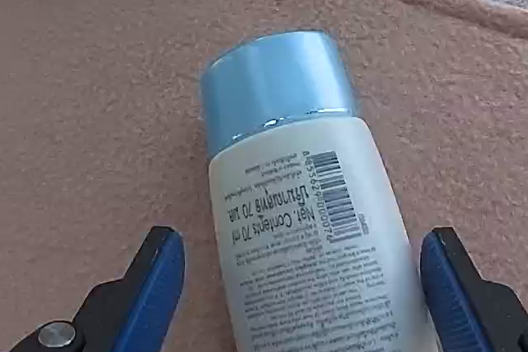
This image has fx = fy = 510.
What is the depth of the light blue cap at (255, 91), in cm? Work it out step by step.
Physical size ~ 3.8 cm
Opposite edges: (203, 107), (342, 66)
Size in pixels = sqrt((342 - 203)**2 + (107 - 66)**2) = 145 px
Distance from the camera = focal length * physical size / size in pixels = 510 * 3.8 / 145 = 13.4 cm
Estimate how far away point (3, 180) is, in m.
0.170
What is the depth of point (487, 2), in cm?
16.7
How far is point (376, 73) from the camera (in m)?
0.163
